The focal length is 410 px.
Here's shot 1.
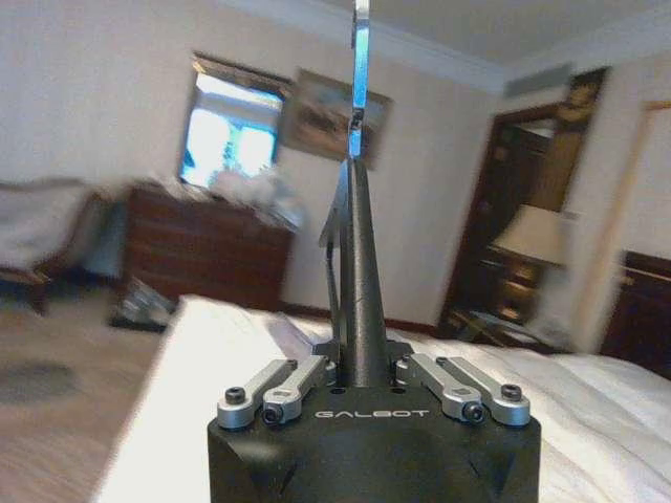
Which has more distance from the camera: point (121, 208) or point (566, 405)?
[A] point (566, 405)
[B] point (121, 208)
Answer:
B
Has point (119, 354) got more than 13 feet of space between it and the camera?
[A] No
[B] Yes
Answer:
A
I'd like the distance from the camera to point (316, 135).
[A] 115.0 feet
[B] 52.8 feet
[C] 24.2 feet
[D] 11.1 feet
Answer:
D
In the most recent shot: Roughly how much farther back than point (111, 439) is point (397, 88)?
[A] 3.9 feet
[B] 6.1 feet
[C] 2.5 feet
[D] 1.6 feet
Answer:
B
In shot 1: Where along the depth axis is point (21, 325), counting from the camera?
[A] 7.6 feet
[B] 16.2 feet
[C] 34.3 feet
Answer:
A
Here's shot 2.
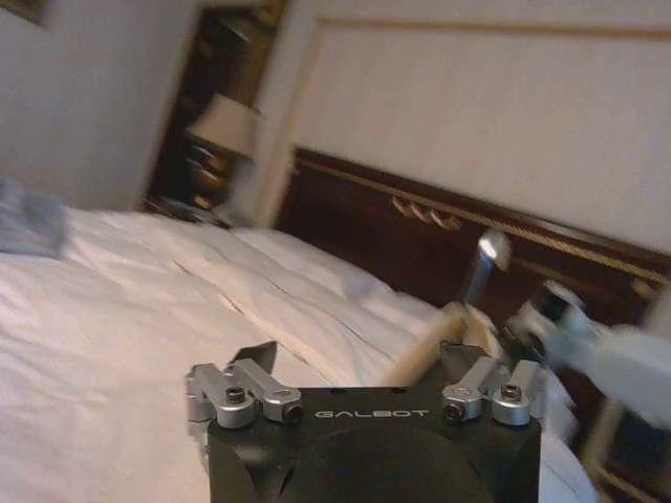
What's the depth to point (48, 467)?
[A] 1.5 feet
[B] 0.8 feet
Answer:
A
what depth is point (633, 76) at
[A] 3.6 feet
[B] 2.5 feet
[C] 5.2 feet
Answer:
C
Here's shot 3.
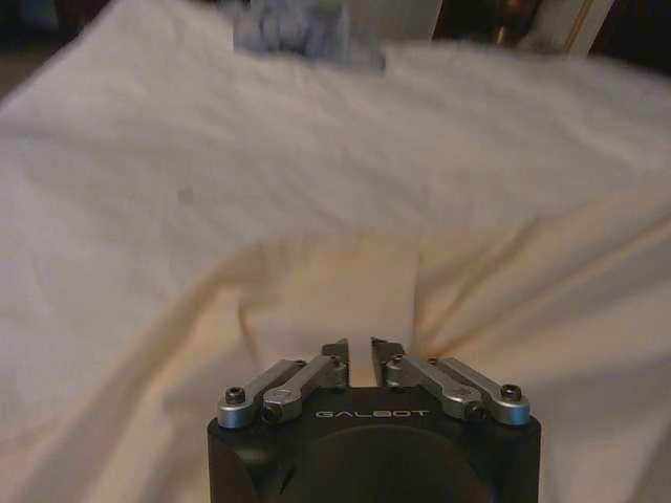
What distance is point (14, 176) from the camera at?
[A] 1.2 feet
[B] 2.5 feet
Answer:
A
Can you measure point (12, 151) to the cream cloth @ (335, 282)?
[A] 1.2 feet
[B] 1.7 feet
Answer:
A
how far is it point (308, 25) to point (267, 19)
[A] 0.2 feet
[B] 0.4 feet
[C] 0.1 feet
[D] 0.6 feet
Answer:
B
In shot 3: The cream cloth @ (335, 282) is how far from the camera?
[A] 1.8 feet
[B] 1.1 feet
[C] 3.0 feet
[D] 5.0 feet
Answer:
B
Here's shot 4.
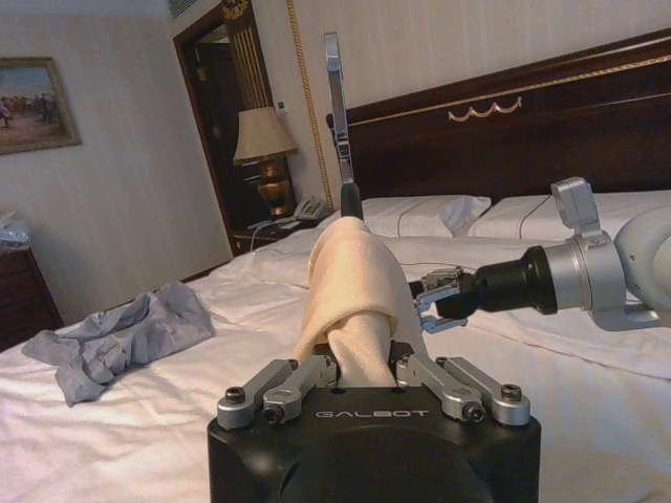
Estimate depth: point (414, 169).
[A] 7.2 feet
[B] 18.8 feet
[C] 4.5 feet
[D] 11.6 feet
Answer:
A
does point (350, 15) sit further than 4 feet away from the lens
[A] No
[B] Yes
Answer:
B
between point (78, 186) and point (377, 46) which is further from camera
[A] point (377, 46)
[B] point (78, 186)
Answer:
B
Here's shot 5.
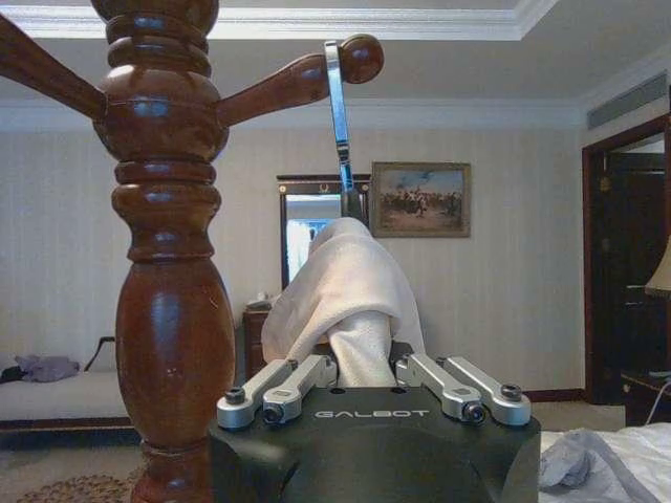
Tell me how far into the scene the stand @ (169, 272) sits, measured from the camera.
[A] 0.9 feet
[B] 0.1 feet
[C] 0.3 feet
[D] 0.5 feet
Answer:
A
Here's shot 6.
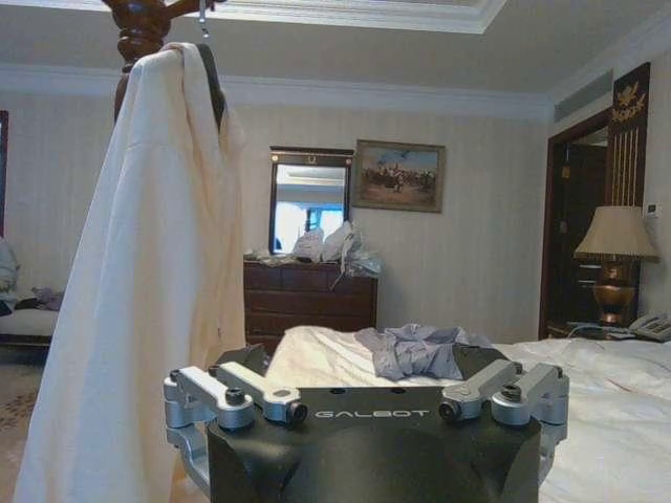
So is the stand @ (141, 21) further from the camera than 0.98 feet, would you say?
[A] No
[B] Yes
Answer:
B
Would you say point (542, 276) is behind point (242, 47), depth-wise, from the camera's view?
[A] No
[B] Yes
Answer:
B
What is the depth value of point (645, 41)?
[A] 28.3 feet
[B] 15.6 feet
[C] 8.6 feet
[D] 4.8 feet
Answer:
C
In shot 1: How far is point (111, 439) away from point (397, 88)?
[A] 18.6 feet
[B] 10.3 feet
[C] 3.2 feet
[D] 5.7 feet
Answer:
B
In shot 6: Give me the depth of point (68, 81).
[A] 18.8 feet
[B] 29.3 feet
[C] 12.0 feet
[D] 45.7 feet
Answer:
C
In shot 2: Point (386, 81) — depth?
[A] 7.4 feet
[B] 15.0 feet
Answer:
A
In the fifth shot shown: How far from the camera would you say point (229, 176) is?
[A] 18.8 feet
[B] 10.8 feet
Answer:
B
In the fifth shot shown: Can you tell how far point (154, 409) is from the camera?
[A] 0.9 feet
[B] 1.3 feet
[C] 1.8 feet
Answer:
A
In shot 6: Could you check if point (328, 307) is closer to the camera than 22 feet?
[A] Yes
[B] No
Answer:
A
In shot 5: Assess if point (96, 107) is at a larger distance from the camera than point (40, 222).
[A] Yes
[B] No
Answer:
B
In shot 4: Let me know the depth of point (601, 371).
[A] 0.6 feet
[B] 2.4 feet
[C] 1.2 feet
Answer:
B
